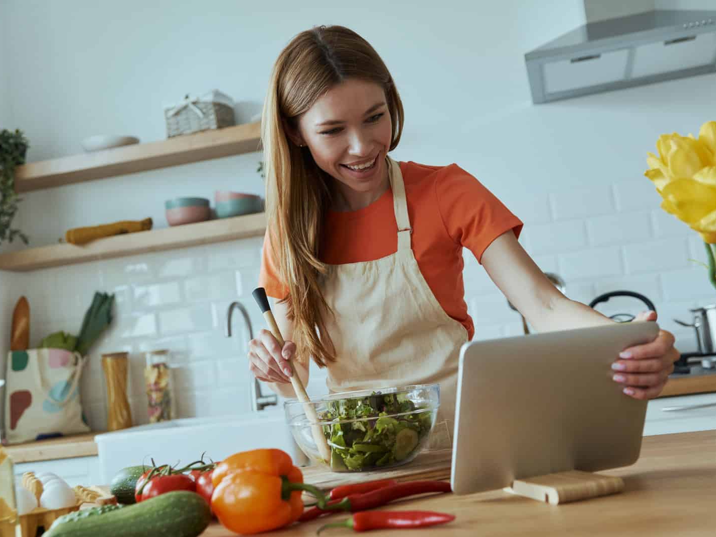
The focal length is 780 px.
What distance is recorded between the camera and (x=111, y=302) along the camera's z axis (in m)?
3.50

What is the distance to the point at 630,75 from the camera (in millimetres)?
3016

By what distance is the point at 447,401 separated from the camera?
163cm

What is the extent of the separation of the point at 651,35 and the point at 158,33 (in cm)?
217

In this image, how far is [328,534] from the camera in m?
0.86

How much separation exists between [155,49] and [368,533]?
126 inches

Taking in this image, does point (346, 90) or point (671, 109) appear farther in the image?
point (671, 109)

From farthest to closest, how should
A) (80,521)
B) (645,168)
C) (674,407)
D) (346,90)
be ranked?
(645,168)
(674,407)
(346,90)
(80,521)

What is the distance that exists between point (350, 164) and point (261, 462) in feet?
2.77

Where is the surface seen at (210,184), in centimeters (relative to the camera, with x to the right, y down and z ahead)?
(-66, -37, 348)

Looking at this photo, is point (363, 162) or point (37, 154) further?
point (37, 154)

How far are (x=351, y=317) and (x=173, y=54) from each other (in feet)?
7.49

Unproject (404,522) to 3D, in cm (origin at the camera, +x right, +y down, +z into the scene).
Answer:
(5, 27, 84)

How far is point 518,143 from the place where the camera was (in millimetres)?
3213

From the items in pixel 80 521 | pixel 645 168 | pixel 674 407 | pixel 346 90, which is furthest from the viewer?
pixel 645 168

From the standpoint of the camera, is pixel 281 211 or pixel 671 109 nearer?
pixel 281 211

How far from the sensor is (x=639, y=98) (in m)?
3.12

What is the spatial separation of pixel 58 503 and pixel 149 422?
241 cm

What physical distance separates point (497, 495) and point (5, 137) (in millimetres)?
3169

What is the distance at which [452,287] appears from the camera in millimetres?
1762

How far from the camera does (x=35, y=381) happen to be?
3.36m

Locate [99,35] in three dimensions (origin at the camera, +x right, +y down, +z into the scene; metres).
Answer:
(-1.21, -1.09, 3.65)

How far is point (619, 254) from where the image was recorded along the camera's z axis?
3091 millimetres
